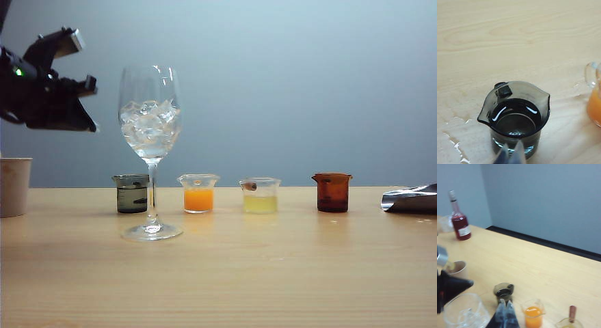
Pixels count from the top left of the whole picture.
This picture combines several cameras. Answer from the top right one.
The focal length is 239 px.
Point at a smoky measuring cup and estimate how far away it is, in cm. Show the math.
Position in the image: (514, 118)
Endpoints: (501, 146), (527, 82)
Span in pixels = √((527 − 501)² + (146 − 82)²) = 69 px
Actual span ≈ 6.4 cm
Depth = focal length × actual span / span in pixels = 239 × 6.4 / 69 = 22.2 cm
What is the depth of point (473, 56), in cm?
33.5
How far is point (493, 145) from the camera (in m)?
0.247
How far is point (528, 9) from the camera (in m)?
0.428
